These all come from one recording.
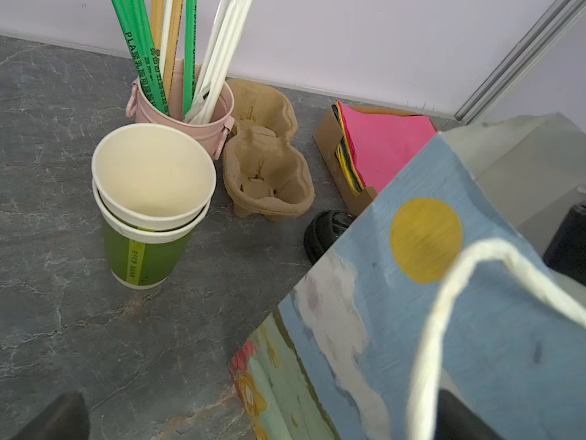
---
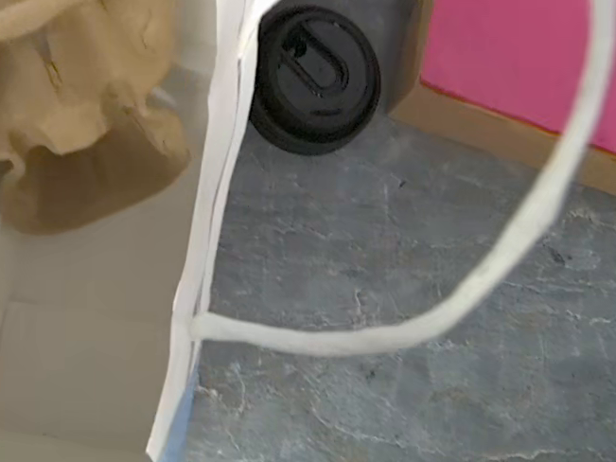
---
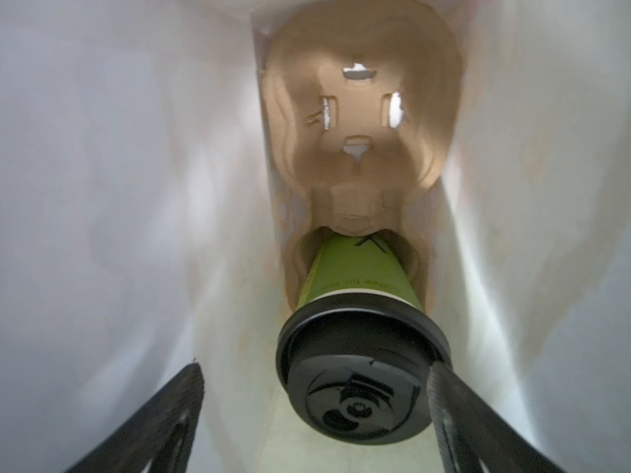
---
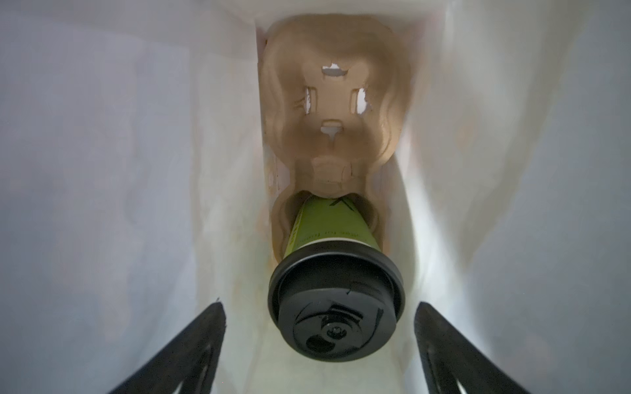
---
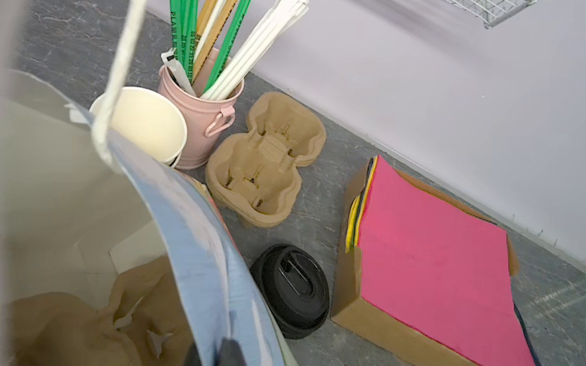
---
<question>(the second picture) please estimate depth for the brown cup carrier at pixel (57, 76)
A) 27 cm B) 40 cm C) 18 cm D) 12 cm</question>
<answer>A</answer>
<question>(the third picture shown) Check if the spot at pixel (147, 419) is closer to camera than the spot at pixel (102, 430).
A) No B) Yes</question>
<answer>B</answer>
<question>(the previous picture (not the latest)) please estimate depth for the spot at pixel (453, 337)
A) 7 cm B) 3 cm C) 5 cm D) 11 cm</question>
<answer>A</answer>
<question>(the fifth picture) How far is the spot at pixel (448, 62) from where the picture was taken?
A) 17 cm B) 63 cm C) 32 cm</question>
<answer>B</answer>
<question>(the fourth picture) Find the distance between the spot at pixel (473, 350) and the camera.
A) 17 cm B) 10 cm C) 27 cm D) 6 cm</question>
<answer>D</answer>
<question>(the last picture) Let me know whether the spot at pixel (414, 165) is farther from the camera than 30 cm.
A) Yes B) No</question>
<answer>A</answer>
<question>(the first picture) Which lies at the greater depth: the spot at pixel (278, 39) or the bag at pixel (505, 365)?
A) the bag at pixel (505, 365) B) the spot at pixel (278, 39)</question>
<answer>B</answer>
